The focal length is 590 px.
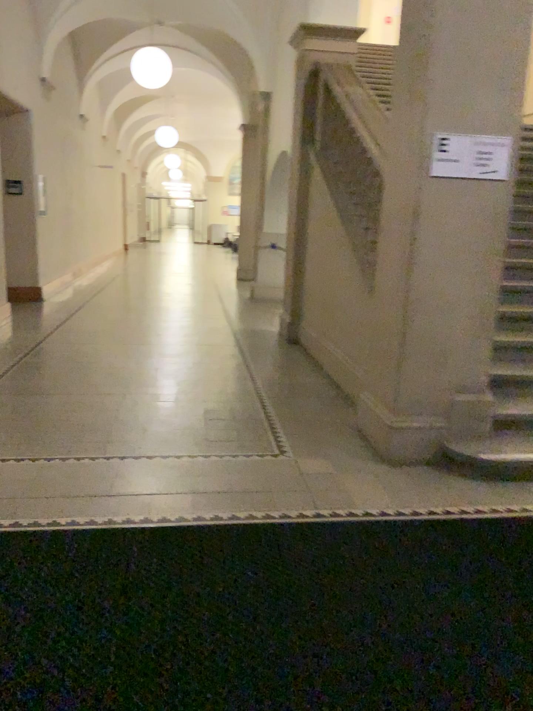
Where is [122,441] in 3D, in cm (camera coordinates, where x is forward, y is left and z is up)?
(352, 86, -56)

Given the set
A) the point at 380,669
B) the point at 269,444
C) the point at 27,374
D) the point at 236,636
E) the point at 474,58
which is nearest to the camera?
the point at 380,669

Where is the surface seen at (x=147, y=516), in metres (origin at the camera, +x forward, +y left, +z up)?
(2.67, 0.54, -0.77)

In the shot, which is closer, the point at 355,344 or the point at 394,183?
the point at 394,183

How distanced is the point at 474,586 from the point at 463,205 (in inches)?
76.5

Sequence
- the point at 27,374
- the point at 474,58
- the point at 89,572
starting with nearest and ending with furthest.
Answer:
1. the point at 89,572
2. the point at 474,58
3. the point at 27,374

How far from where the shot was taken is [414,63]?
10.1 feet

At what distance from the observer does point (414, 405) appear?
3400mm

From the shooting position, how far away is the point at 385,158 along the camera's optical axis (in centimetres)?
344

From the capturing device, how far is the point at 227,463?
10.7 ft

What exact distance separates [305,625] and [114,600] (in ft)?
2.25

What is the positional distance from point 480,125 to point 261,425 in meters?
2.20

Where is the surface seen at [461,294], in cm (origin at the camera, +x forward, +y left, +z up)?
(329, -109, 30)

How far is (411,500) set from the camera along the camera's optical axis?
2.95 metres

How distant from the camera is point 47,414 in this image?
12.9 ft

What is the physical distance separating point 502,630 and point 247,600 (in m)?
0.90

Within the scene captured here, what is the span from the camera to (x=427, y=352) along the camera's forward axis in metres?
3.34

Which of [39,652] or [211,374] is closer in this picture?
[39,652]

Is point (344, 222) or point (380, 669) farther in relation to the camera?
point (344, 222)

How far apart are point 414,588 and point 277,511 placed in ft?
2.47

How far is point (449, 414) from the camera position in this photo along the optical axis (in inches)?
135

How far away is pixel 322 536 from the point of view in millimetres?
2588

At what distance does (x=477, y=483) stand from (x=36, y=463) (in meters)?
2.39
